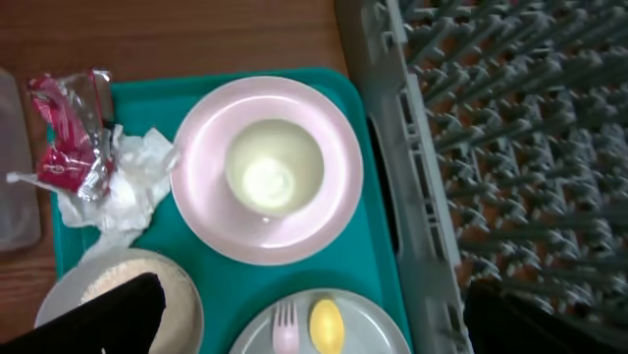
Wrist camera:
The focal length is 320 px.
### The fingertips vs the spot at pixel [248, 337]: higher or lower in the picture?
higher

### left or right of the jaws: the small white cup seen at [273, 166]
left

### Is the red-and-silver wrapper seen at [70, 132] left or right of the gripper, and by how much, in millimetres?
198 millimetres left

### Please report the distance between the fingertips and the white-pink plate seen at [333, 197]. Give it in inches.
9.4 inches

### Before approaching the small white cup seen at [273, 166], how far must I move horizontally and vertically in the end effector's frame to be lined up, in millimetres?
42 millimetres left, 61 millimetres down

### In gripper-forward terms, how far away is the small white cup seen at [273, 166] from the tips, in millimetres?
227 millimetres

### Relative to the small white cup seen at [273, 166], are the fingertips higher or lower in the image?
lower

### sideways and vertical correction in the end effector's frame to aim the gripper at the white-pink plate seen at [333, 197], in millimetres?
19 millimetres right, 92 millimetres down

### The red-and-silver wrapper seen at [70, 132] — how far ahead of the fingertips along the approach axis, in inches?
6.9 inches

